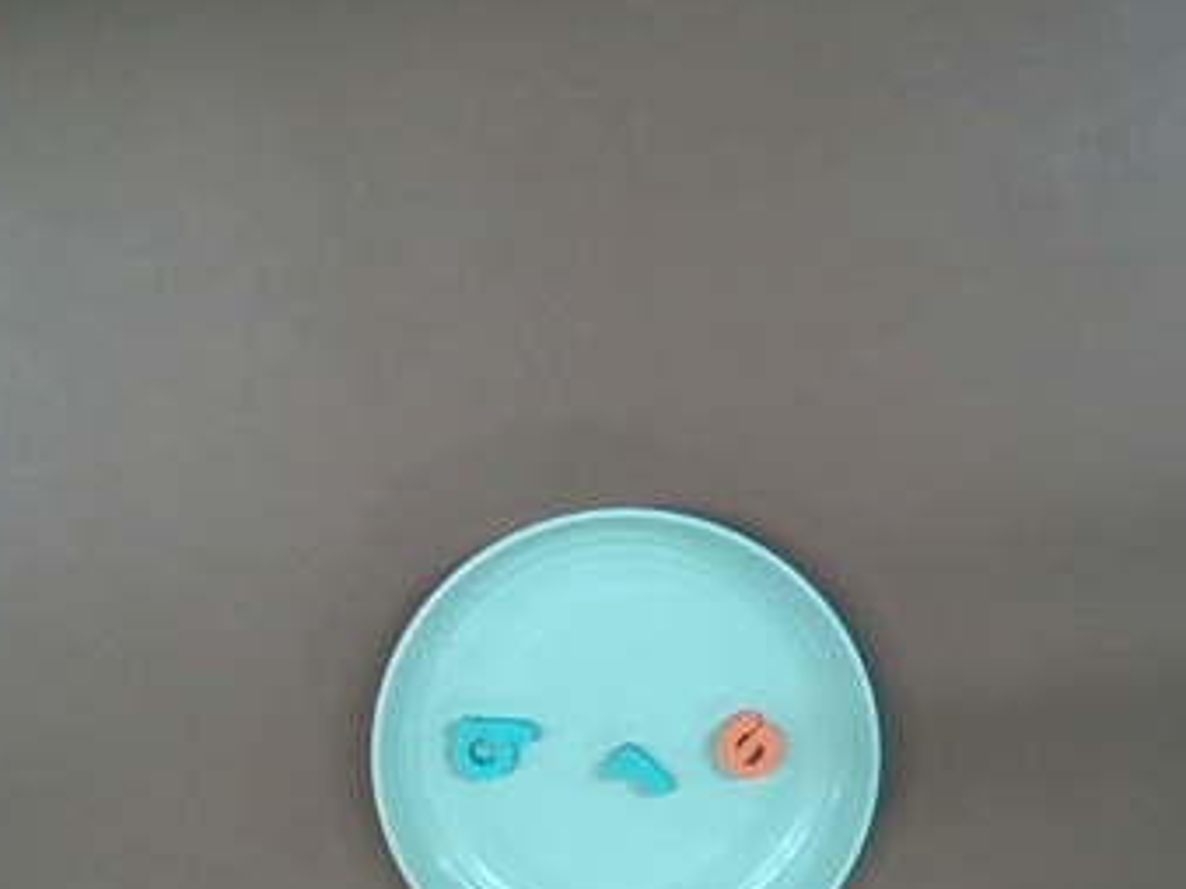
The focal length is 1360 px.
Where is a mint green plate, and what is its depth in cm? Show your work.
Pixel: (613, 631)
Opposite edges: (372, 756), (879, 756)
Apparent span = 879 - 372 = 507 px
Real span ~ 20.0 cm
Depth = focal length * real span / apparent span = 1360 * 20.0 / 507 = 53.6 cm
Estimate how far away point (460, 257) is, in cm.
53.7
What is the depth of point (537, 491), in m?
0.546
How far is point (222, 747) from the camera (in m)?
0.560
